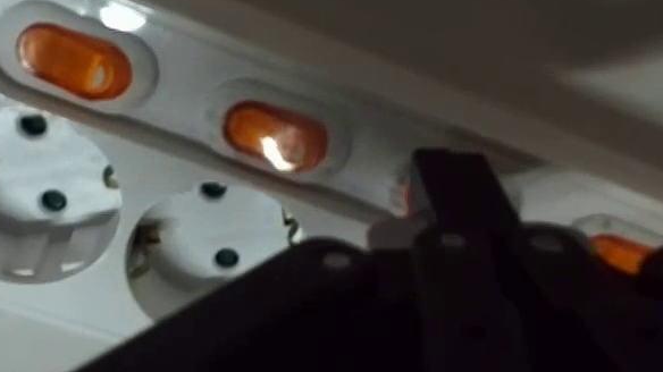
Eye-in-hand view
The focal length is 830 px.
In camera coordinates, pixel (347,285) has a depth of 11.7cm.
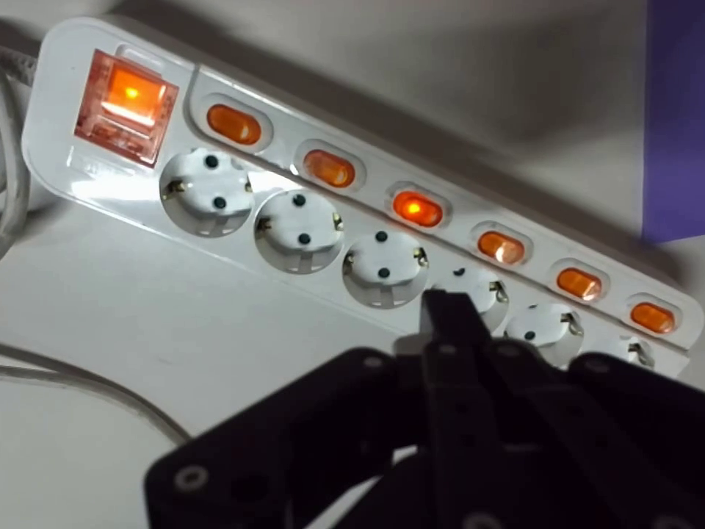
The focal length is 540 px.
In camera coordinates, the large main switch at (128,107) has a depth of 21.2cm.
